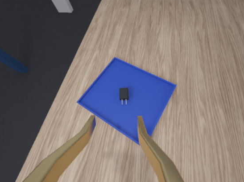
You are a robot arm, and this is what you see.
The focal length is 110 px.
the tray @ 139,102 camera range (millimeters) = 366
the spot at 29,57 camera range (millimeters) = 1436
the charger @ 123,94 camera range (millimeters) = 364
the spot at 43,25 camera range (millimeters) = 1687
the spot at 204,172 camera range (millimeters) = 273
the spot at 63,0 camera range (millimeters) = 1605
